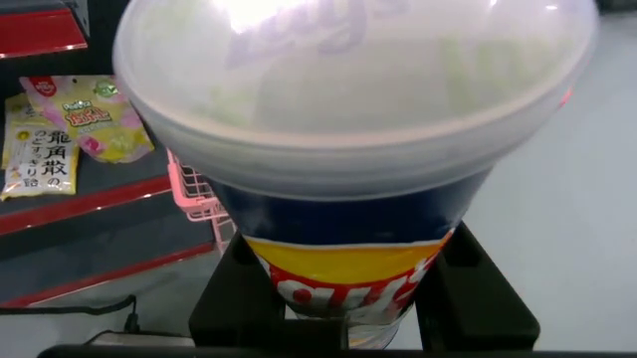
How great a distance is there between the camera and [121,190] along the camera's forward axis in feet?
2.356

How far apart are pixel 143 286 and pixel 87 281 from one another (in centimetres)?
16.7

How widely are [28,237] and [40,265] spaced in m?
0.098

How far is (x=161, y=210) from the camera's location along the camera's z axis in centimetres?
109.7

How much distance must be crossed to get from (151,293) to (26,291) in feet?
1.107

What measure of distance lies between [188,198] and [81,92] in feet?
1.042

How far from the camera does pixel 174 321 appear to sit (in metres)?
1.096

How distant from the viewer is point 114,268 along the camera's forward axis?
3.366 feet

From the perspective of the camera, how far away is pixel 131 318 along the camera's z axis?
906 millimetres

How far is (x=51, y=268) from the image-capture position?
1.000 metres

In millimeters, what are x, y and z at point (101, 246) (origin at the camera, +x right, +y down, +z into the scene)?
(-686, 210, 1038)

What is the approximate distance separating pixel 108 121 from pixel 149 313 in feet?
2.433

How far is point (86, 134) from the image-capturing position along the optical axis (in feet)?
2.133

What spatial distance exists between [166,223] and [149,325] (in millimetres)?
343

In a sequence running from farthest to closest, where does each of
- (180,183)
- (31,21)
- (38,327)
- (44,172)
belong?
(38,327) > (44,172) > (180,183) > (31,21)

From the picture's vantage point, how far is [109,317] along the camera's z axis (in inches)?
40.01

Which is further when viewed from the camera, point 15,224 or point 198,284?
point 198,284

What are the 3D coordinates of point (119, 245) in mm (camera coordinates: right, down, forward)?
(-630, 208, 1046)

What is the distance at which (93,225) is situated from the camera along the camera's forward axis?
1.054 metres

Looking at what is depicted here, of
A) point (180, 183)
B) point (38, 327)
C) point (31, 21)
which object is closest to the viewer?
point (31, 21)

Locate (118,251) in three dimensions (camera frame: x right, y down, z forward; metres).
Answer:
(-0.630, 0.226, 1.040)

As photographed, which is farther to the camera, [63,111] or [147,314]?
[147,314]
